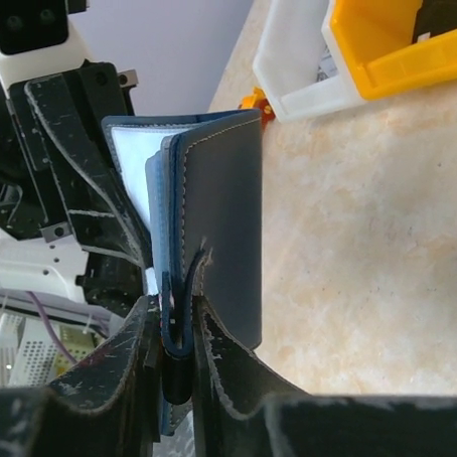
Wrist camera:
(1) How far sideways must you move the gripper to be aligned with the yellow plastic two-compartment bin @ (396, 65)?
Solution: Right: 6.0 inches.
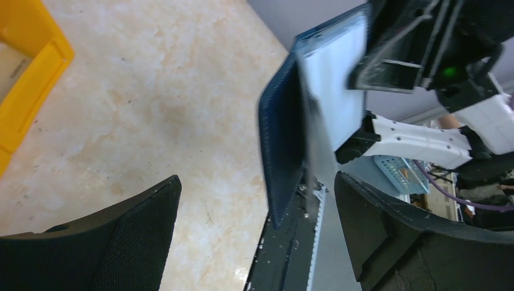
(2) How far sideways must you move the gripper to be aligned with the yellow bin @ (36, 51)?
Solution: Left: 8.6 inches.
